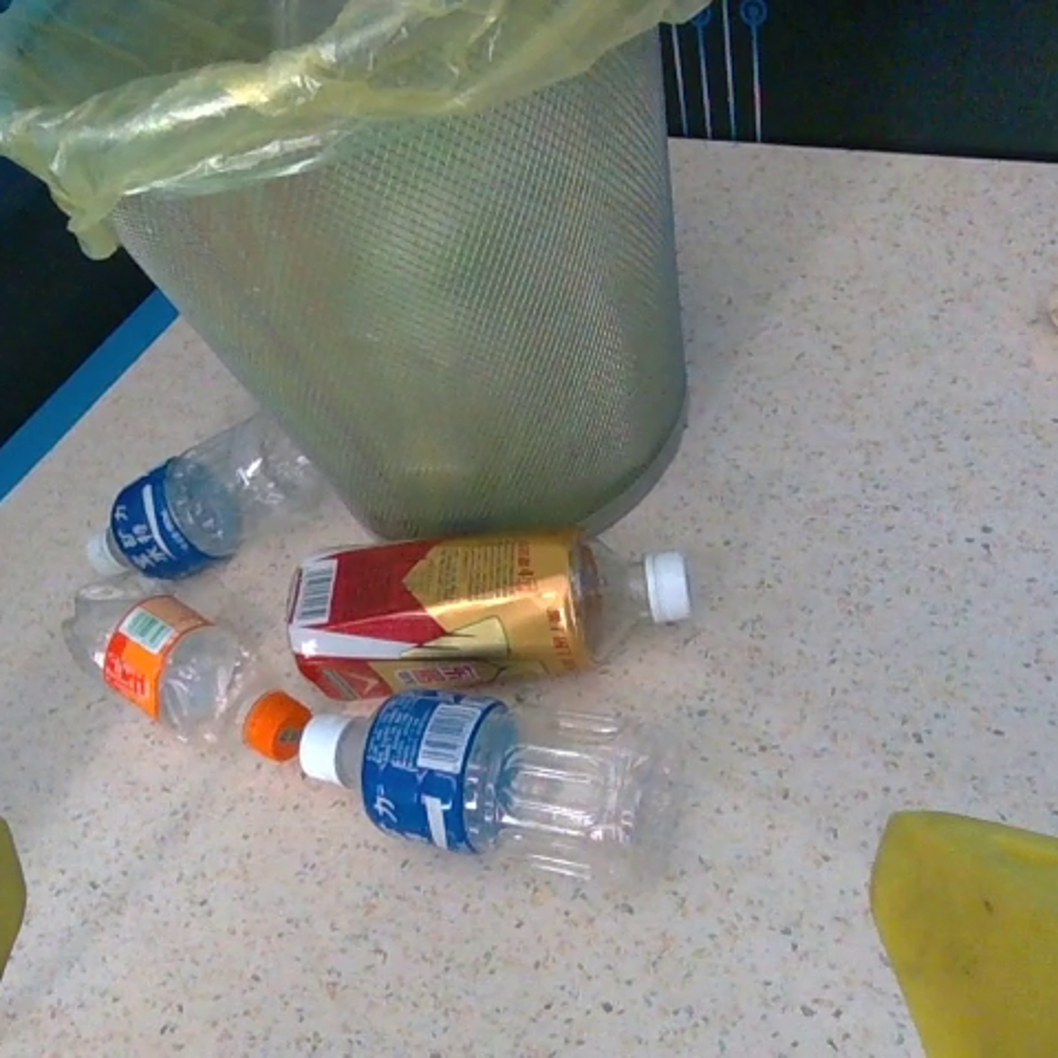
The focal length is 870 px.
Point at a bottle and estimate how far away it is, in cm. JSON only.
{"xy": [556, 792], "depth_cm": 36.4}
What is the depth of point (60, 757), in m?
0.489
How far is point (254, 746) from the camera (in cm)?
40.9
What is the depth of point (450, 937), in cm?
35.9
